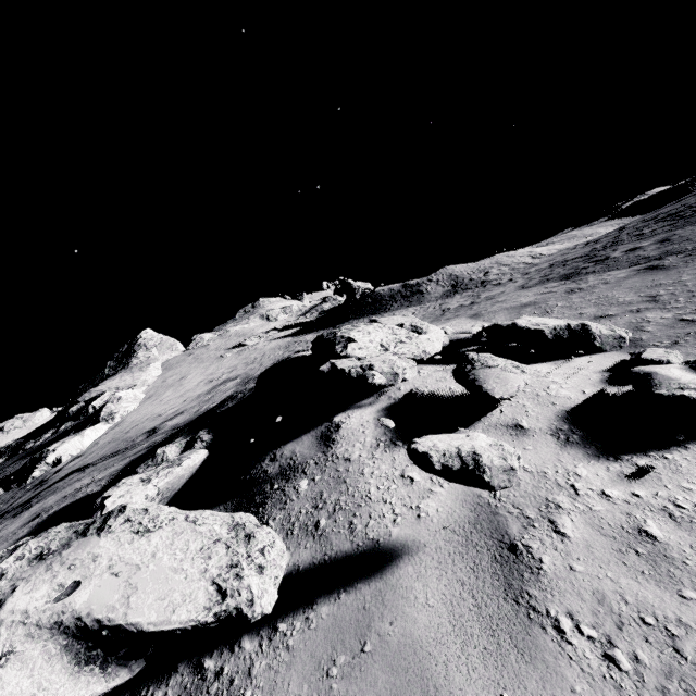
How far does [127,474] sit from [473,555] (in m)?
8.06

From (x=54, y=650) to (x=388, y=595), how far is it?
5.13 feet

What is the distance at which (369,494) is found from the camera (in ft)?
9.59

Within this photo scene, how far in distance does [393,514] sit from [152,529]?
5.46 feet

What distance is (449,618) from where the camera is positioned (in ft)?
5.93

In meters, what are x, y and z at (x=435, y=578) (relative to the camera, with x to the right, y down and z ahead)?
(0.51, 1.35, 2.04)

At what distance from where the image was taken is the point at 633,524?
2.02m

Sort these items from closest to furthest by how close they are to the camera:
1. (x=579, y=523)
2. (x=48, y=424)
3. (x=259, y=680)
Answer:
(x=259, y=680), (x=579, y=523), (x=48, y=424)

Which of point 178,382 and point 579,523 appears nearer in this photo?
point 579,523

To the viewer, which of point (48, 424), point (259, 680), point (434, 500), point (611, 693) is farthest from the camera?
point (48, 424)

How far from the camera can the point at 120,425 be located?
23.4m

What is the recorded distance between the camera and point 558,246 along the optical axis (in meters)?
32.9

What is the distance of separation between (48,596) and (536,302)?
9.75m

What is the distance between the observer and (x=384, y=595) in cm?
206

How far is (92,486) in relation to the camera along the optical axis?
8.70m

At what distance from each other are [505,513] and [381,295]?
1361 inches

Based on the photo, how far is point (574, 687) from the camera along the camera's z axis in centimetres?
142

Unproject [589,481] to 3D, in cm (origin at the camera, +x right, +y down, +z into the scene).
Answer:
(168, 92, 241)

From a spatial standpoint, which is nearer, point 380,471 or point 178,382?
point 380,471

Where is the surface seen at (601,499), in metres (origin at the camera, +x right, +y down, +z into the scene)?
(1.64, 0.98, 2.24)

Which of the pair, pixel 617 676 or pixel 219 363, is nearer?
pixel 617 676

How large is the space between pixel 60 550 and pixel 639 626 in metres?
2.61

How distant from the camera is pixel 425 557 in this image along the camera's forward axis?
2.19 meters
